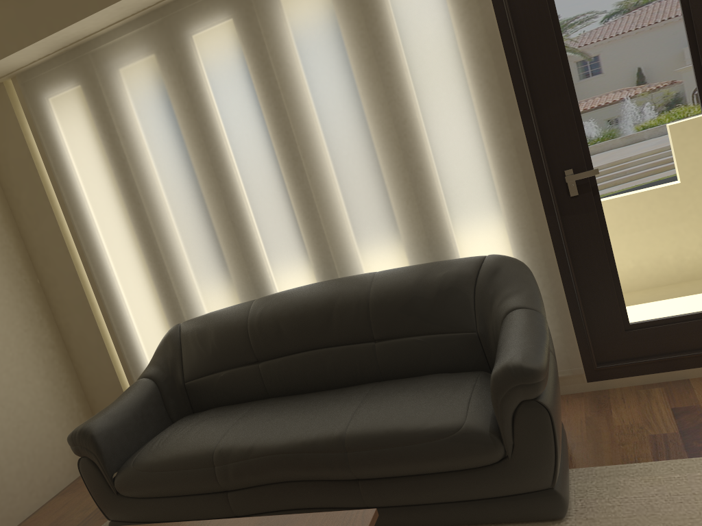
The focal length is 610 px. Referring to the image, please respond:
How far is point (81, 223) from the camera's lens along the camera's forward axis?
390 centimetres

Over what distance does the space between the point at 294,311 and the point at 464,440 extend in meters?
1.19

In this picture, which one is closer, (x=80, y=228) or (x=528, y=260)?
(x=528, y=260)

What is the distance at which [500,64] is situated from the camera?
2.87m

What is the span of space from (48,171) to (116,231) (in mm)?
609

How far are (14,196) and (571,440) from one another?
12.2 ft

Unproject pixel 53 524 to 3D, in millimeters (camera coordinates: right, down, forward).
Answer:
(-1726, 1519, 3523)

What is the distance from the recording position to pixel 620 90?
9.18 feet

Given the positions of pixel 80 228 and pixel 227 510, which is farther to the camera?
pixel 80 228

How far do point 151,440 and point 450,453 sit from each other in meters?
1.61

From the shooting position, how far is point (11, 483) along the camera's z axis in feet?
12.1

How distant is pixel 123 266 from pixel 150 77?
121 centimetres

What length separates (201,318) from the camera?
11.5ft

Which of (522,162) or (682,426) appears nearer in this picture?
(682,426)

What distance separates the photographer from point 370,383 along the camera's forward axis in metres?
2.93

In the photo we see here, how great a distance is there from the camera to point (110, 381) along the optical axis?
4203 mm

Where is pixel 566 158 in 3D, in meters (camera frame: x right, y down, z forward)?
(1.04, -0.50, 2.92)

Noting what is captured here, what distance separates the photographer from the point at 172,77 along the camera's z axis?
343 centimetres

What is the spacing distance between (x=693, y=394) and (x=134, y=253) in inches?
126

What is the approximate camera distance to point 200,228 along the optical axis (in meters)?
3.63

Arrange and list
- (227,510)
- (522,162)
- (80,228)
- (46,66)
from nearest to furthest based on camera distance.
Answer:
(227,510)
(522,162)
(46,66)
(80,228)

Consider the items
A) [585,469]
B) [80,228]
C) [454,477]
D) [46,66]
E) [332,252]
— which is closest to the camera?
[454,477]

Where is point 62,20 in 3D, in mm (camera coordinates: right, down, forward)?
(-1533, -1293, 3234)
